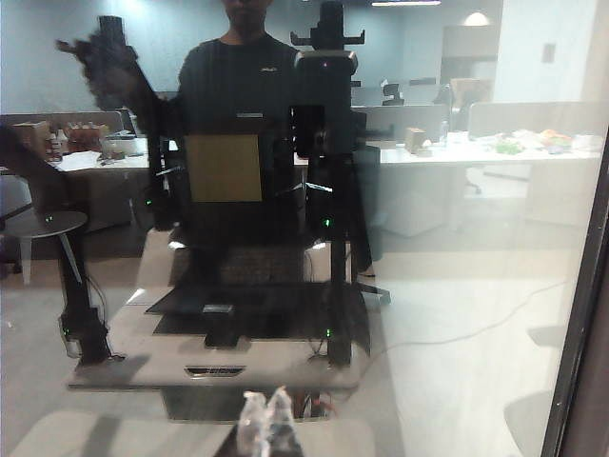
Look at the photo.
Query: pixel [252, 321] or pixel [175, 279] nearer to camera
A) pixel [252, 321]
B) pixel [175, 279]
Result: A
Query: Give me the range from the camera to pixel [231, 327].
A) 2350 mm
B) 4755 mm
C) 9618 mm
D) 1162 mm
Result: D
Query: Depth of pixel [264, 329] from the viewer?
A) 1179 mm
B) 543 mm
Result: A
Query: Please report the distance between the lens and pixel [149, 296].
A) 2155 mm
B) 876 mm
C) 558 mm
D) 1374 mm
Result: D
